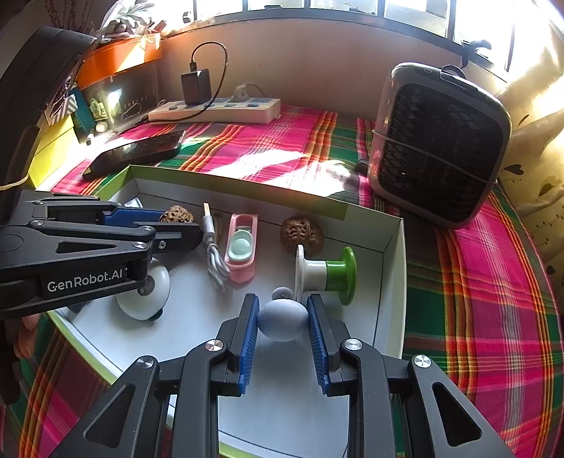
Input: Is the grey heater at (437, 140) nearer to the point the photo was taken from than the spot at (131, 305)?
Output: No.
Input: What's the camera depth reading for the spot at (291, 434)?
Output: Approximately 7.9cm.
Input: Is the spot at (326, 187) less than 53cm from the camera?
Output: Yes.
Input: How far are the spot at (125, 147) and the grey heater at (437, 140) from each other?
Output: Approximately 38.8cm.
